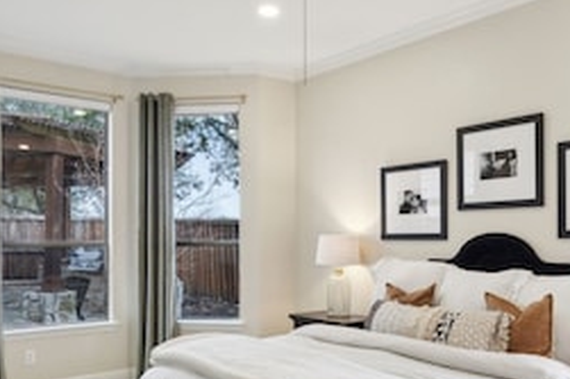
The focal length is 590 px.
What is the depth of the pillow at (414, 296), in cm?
374.4
